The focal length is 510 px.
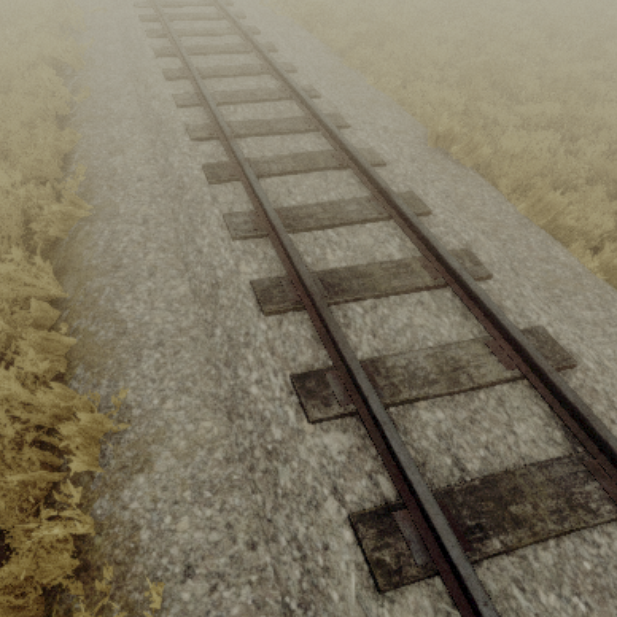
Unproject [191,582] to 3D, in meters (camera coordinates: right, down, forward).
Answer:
(-0.76, 1.74, 3.20)

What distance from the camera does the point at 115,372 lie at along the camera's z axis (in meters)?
4.33

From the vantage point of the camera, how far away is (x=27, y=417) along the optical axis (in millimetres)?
3875

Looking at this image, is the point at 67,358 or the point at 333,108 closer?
the point at 67,358

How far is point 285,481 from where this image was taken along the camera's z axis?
12.1ft

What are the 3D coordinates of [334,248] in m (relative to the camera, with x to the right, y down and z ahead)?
(0.25, -0.67, 5.69)

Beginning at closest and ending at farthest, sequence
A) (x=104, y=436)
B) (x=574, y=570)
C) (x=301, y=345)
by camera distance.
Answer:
(x=574, y=570), (x=104, y=436), (x=301, y=345)

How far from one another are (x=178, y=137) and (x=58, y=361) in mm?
4076

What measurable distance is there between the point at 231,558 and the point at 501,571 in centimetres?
172

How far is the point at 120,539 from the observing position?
11.1 ft

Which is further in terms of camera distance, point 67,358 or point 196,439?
point 67,358

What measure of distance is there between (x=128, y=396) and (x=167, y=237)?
2.24 meters

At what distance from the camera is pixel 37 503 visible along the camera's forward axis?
12.5ft

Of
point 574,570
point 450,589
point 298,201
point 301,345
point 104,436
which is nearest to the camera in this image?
point 450,589

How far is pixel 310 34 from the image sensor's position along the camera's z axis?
1232cm

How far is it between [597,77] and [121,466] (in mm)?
13555

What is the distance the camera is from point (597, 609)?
3362mm

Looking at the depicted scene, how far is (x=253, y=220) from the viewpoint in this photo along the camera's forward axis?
19.0 ft

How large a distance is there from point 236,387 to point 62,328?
194 cm

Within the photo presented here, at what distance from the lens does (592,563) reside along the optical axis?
11.7 ft

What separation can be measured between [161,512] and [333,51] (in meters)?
10.9

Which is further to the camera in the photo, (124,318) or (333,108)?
(333,108)

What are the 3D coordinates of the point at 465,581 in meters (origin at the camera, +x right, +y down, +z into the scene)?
(0.88, 1.57, 3.12)
